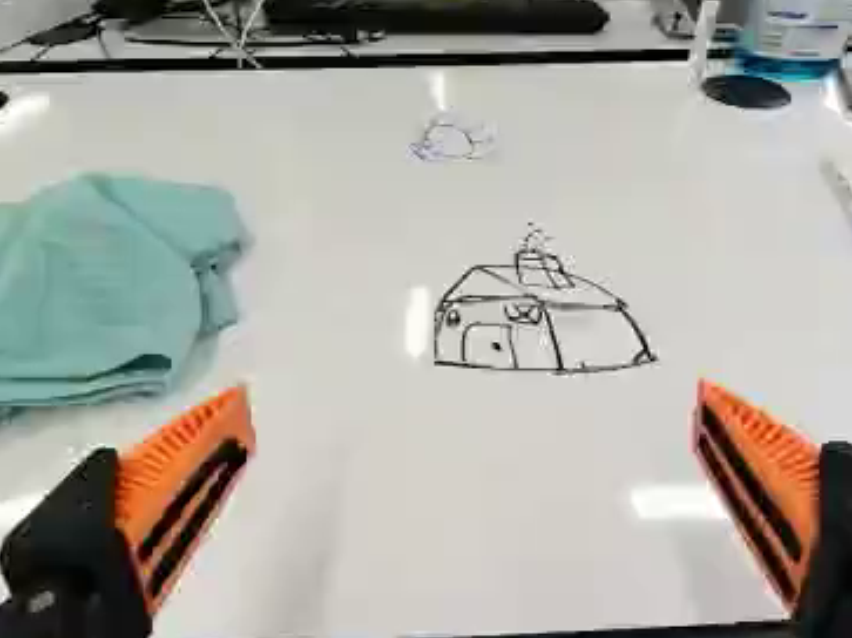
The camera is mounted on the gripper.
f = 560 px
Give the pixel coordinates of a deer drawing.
I don't see the deer drawing anywhere in the frame.
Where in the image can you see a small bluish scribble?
454,139
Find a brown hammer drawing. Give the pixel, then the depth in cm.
I can't see the brown hammer drawing here.
